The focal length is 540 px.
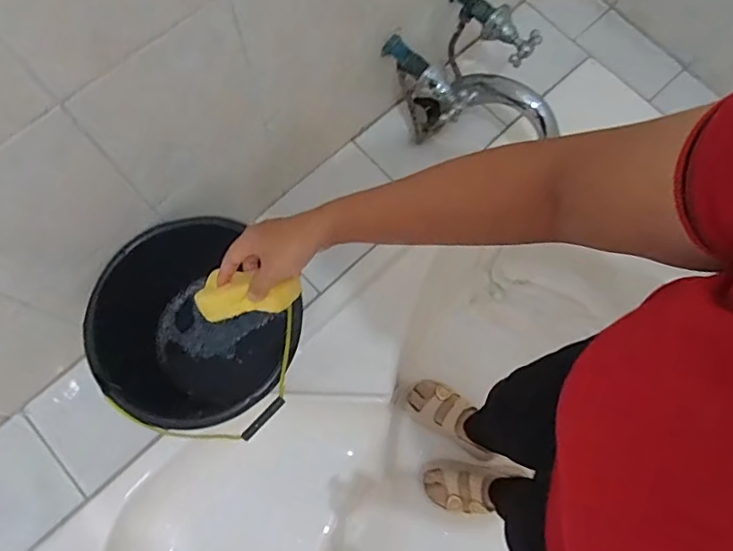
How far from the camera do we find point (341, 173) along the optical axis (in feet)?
3.62

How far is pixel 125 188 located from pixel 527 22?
3.027 feet

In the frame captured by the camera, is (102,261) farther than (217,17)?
Yes

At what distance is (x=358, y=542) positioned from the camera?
46.01 inches

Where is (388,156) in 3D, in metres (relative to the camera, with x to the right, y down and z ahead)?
(0.043, -0.230, 1.049)

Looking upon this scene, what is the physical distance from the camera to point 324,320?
3.215 ft

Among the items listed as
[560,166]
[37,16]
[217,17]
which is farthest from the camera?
[217,17]

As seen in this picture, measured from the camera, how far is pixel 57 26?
0.45 metres

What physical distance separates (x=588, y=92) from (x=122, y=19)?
0.96m

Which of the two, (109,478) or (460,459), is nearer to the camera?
(109,478)

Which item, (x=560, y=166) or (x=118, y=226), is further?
(x=118, y=226)

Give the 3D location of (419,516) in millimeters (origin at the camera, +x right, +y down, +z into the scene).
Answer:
(117, 531, 1192)

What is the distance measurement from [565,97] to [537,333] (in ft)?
1.86

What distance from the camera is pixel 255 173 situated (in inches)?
37.60

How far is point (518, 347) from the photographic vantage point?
1373 millimetres

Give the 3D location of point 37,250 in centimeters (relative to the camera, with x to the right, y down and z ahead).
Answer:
(-39.2, -3.0, 64.4)

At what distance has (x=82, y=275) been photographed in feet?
2.39

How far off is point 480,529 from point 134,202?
0.97 m

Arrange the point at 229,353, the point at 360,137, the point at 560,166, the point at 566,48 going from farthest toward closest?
the point at 566,48, the point at 360,137, the point at 229,353, the point at 560,166

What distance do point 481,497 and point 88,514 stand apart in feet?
2.56

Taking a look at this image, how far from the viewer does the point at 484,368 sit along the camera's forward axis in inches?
54.33

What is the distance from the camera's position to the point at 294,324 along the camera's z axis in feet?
2.32

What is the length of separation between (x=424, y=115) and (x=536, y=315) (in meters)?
0.61
